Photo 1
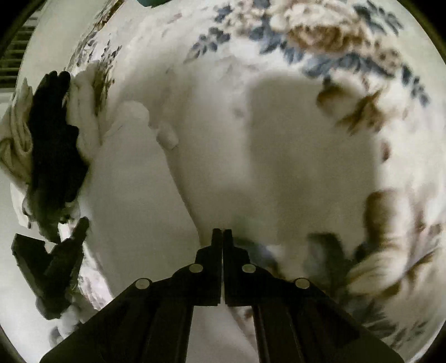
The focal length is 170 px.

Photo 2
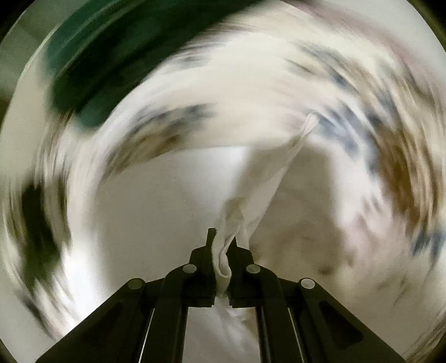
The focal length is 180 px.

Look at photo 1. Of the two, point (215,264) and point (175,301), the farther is point (215,264).
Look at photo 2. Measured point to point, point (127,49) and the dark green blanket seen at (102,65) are 3.9 cm apart.
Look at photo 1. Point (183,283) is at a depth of 6.7 cm.
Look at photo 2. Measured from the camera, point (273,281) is 6.7 cm away.
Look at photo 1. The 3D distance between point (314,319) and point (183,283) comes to 5.7 cm.
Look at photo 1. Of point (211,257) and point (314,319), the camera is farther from point (211,257).
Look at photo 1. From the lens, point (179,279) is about 7.0 cm away.
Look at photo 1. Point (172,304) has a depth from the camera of 5.6 cm.
